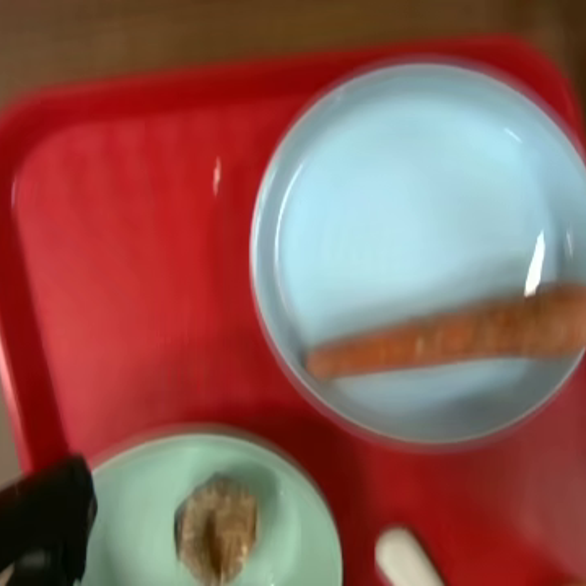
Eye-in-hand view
Quick one: lateral offset from the jaws to the light-blue plate near (430, 209), in mm? Reply in plain English.
40 mm to the right, roughly.
